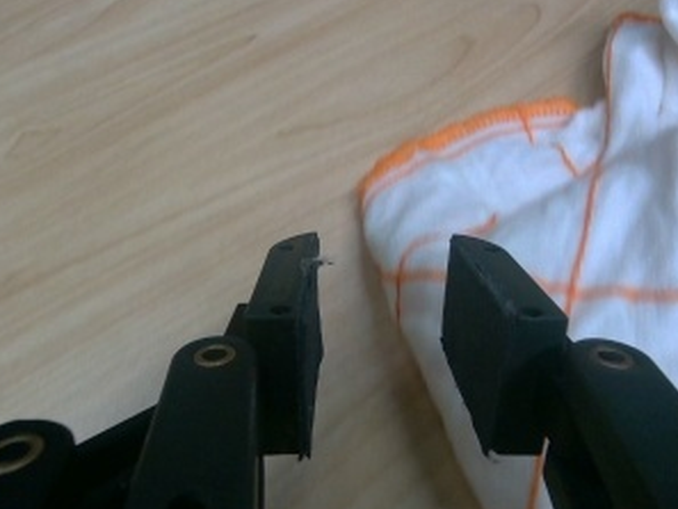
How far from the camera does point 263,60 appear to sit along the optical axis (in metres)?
0.215

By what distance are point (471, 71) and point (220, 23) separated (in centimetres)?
11.6

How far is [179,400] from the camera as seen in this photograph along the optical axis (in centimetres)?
6.3

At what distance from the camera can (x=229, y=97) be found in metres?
0.204

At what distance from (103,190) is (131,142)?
2.4 cm

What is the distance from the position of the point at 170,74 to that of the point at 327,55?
6.8cm

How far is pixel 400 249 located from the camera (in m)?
0.148

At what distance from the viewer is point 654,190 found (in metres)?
0.165

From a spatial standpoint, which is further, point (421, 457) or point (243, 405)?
point (421, 457)

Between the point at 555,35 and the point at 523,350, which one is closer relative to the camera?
the point at 523,350

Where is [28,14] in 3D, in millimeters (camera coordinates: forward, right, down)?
(234, -147, -114)

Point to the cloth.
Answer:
(676, 215)

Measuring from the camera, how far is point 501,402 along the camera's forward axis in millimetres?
77

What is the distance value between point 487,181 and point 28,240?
160 mm

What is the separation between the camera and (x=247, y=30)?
0.225 meters

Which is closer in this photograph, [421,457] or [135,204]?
[421,457]

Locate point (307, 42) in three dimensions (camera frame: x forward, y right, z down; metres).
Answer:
(0.221, -0.014, -0.094)

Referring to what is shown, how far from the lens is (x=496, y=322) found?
7.7cm
